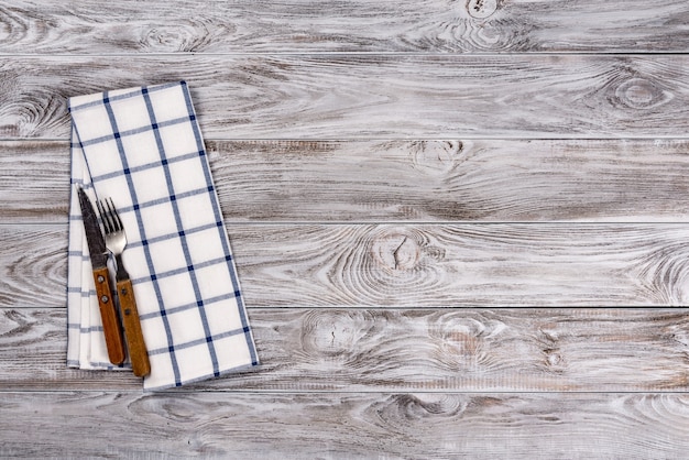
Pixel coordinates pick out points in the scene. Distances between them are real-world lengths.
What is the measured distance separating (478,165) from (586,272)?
18 centimetres

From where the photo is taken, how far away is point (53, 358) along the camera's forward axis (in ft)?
2.41

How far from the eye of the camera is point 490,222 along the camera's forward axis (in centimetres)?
72

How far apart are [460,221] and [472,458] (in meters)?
0.29

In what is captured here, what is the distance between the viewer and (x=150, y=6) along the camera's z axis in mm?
709

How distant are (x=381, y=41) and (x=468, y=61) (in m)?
0.11

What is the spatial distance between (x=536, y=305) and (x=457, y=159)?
0.67 feet

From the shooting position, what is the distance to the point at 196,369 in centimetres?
71

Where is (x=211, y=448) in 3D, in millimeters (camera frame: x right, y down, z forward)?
(-164, 270, 737)

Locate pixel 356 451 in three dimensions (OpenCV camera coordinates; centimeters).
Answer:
(1, 27, 74)

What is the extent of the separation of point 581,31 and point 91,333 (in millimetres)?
688

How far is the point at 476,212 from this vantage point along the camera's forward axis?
720mm

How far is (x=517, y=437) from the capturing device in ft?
2.41

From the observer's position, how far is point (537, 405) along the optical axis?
73 cm

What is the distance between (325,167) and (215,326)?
23cm

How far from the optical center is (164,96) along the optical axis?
703mm

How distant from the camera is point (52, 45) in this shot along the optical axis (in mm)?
716

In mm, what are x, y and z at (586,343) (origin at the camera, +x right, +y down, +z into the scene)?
(295, 139, 726)
